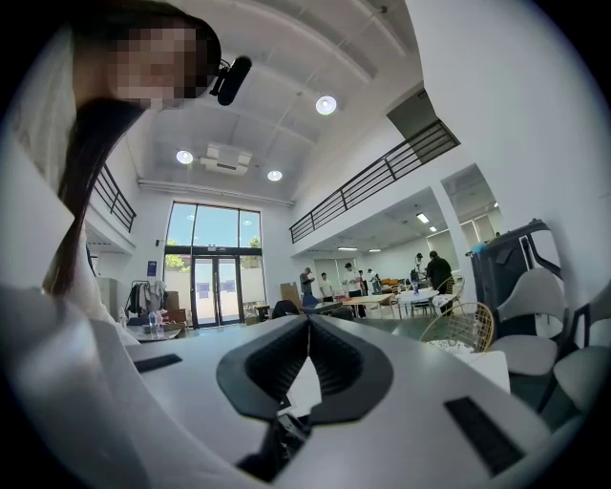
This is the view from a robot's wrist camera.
Q: distance between the surface at [302, 259] and the surface at [335, 205] in m? Return JSON. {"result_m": 2.95}
camera to the surface at [290, 136] distance pls
(Unit: m) Return JSON. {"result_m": 4.35}
Is the surface at [411, 159] nearer than 6 m to the camera or not? Return JSON. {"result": true}
For this image, is the camera closer to the surface at [381, 164] or not, when compared with the surface at [232, 264]? Return JSON. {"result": true}
What's the depth to the surface at [302, 259] in m? Return JSON. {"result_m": 6.31}
Measure the surface at [290, 136] to the surface at [381, 164], straight line. (Unit: m) Return JSON. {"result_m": 3.32}
